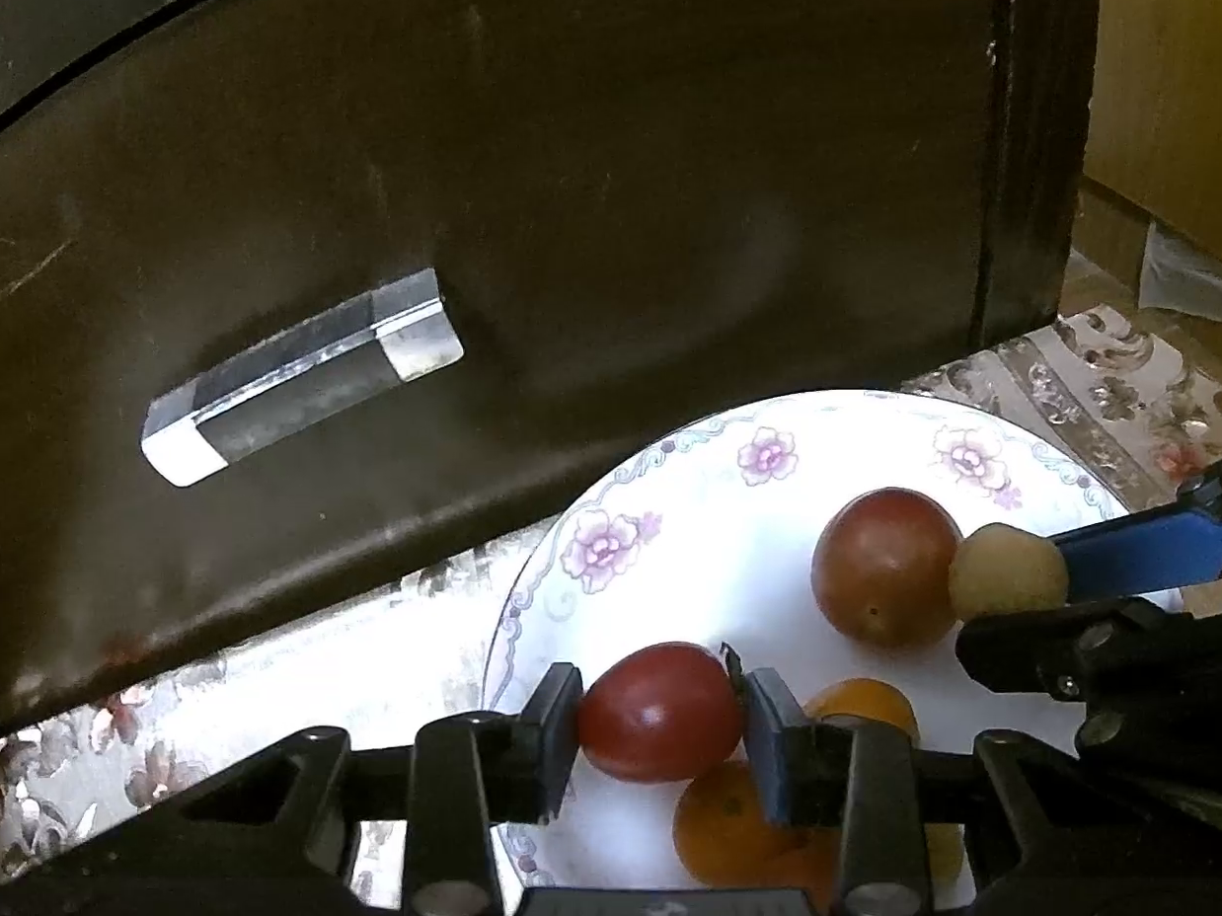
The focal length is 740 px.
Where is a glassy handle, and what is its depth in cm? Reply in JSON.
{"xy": [302, 376], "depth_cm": 16.0}
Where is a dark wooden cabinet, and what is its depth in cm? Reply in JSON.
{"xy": [511, 154], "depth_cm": 15.9}
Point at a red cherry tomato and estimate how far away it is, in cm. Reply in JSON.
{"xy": [658, 711], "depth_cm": 13.6}
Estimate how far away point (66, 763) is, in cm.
20.2
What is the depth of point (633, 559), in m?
0.213
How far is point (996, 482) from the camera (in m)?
0.198
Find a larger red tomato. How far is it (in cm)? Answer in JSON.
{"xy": [885, 564], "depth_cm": 17.0}
